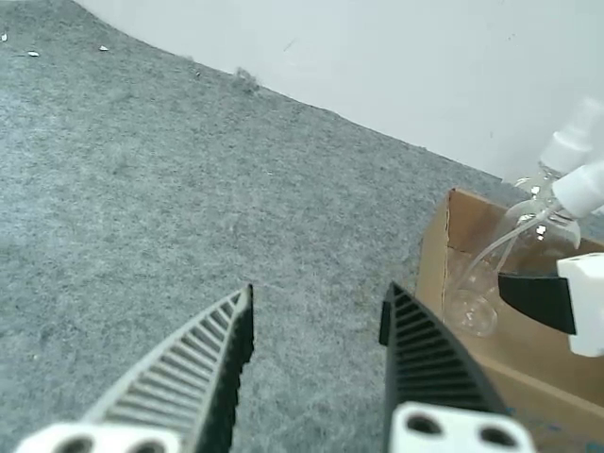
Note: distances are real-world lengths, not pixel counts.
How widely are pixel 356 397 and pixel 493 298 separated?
0.558ft

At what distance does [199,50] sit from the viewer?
57.1 centimetres

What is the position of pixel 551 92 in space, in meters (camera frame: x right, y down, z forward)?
(0.275, -0.154, 0.468)

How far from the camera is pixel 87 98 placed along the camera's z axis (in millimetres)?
427

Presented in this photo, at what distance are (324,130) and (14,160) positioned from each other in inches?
11.97

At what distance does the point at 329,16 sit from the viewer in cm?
49.6

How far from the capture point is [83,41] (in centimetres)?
50.3

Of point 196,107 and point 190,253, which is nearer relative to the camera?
point 190,253

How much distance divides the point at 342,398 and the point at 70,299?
0.174m

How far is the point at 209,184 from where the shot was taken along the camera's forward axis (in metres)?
0.377

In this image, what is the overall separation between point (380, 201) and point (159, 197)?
20.9 centimetres

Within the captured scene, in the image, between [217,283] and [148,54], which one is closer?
[217,283]

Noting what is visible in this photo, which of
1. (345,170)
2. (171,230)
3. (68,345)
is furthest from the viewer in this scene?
(345,170)

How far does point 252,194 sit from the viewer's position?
379 millimetres

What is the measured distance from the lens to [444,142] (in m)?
0.544

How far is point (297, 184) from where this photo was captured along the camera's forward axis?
406 millimetres

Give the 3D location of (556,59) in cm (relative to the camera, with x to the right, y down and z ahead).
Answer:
(26.7, -18.1, 44.6)
